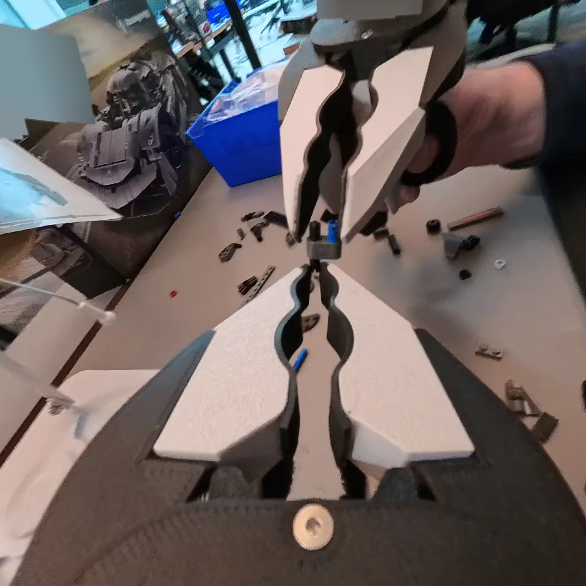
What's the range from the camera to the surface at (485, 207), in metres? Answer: about 0.302m
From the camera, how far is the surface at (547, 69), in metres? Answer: about 0.222m
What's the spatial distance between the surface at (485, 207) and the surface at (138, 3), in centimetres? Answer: about 60.2cm
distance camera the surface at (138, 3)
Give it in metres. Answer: about 0.535m
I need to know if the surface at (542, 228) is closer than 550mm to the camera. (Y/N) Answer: Y
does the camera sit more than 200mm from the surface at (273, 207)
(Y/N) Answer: Y
